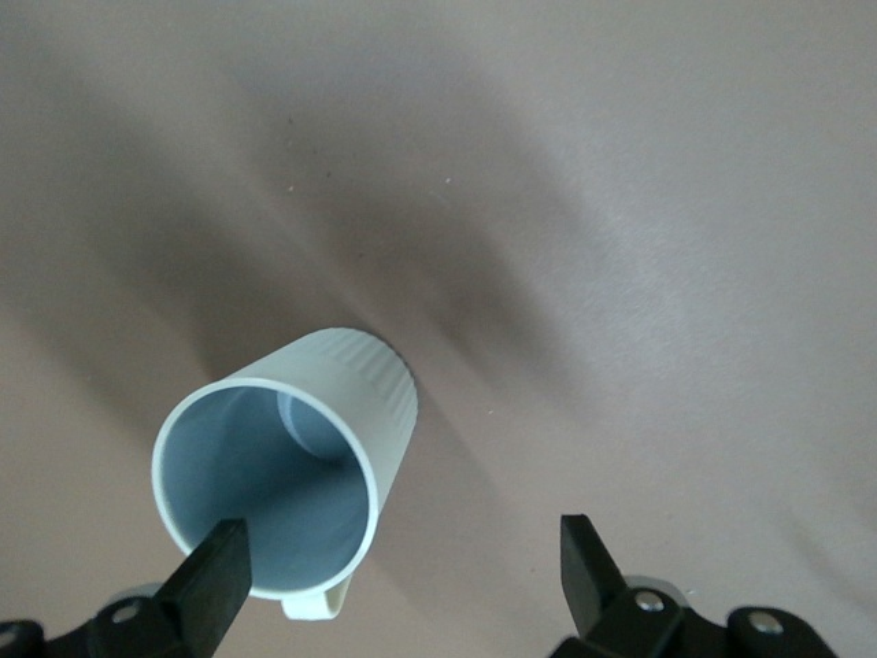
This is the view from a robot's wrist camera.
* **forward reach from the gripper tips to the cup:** 9.8 centimeters.
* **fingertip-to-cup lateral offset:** Left by 6.3 centimeters.
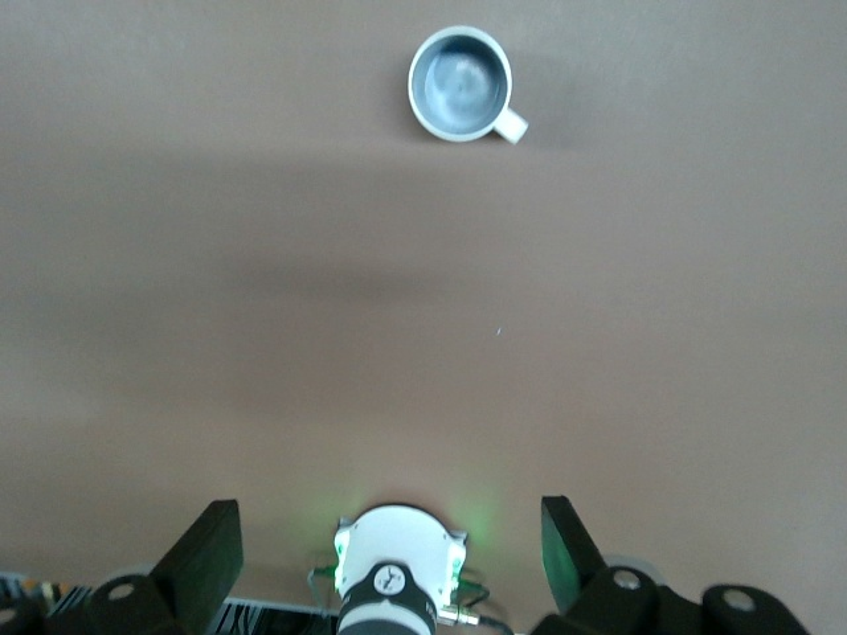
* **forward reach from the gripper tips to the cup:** 34.5 centimeters.
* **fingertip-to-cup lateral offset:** Right by 4.5 centimeters.
